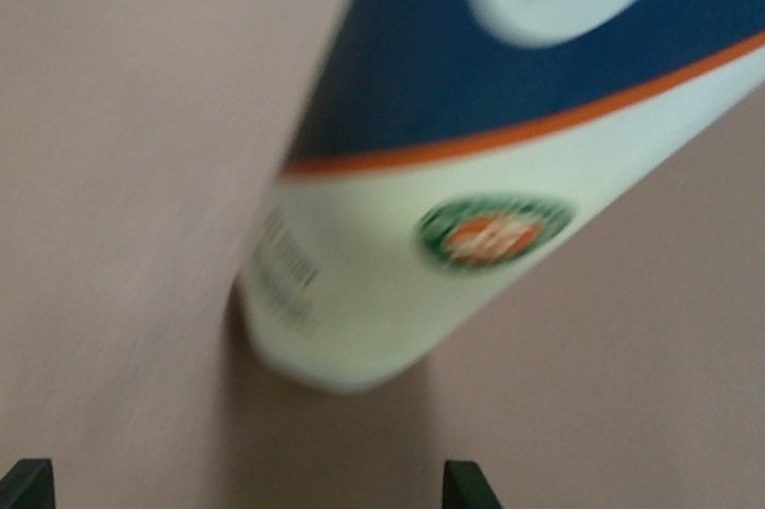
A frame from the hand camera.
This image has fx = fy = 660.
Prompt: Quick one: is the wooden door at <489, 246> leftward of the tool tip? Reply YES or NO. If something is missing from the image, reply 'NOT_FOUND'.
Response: NOT_FOUND

Prompt: Calculate the end-effector-frame translation, excluding approach, that aligns the gripper with the tube at <505, 155>. If something is missing from the image, reply 'NOT_FOUND'.
Response: right: 1.9 in, then up: 3.2 in

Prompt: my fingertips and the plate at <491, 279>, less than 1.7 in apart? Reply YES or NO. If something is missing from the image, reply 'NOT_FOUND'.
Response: NOT_FOUND

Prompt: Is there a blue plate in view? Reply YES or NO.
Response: NO

